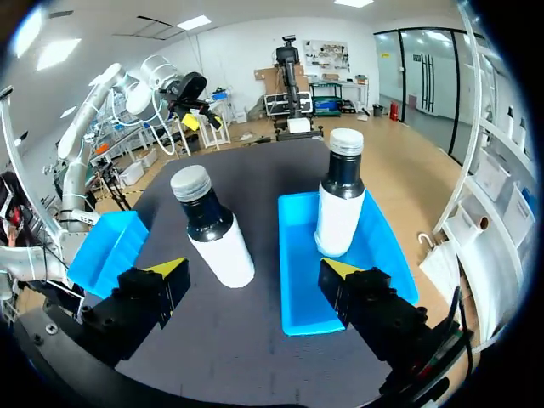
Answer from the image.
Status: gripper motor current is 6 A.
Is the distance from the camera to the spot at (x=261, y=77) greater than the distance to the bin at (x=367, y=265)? yes
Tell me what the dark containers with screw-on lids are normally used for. Holding liquids
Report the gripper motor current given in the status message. The gripper motor current is 6 A.
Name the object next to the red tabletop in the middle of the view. The tabletop in the middle is dark grey, not red, and the objects on and around it include bottles and plastic trays.
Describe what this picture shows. A wide-angle view of a lab-like room shows two dark bottles with white labels, one on a dark grey table and one in a blue tray, with black gripper jaws in the foreground and a white robot arm to the left.
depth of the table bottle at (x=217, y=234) approximately 0.6 ft
